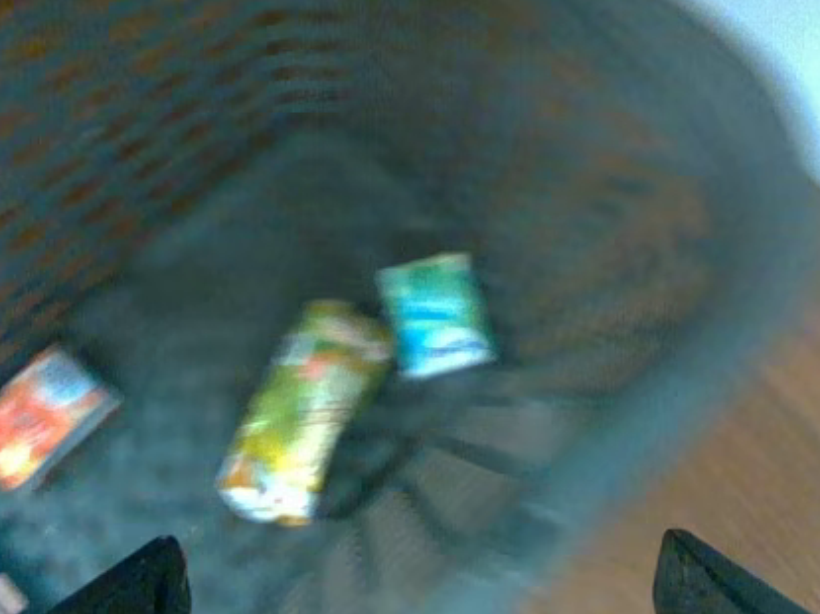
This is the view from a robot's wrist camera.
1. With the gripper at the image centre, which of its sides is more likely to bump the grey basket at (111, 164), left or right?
left
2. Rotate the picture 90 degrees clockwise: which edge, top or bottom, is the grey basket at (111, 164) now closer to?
top
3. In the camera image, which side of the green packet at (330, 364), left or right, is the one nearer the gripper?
right
